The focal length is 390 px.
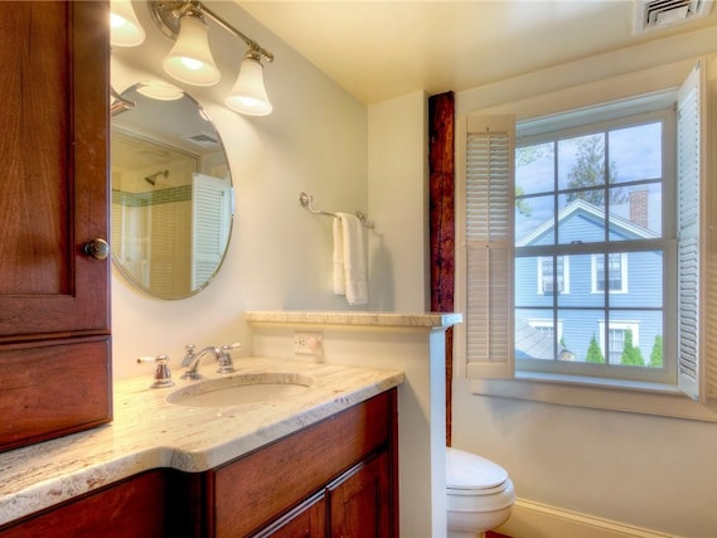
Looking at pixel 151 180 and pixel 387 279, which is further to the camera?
pixel 387 279

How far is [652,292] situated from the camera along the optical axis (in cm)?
189

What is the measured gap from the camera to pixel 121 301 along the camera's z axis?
106 cm

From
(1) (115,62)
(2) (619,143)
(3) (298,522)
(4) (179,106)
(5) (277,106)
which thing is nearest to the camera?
(3) (298,522)

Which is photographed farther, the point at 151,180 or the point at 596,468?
the point at 596,468

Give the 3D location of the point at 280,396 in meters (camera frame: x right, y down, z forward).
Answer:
(-0.23, 0.38, 1.17)

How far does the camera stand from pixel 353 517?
0.98 meters

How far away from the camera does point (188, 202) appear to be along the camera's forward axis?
4.16 feet

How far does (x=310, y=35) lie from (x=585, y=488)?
7.81 feet

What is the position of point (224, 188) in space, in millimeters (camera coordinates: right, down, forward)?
(-478, -288, 1389)

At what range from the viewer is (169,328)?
119 cm

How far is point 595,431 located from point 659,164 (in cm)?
128

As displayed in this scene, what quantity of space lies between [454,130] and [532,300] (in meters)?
1.01

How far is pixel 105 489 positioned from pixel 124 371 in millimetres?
591

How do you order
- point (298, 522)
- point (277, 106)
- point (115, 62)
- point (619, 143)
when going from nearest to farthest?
point (298, 522)
point (115, 62)
point (277, 106)
point (619, 143)

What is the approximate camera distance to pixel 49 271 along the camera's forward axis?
0.60 metres

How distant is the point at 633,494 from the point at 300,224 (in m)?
1.90

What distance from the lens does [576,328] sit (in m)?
2.02

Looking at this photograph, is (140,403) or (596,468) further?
(596,468)

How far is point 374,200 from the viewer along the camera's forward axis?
2289 millimetres

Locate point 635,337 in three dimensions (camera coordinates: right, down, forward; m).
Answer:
(1.31, 0.32, 1.92)

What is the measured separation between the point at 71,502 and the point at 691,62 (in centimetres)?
246

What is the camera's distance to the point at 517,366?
6.89 feet
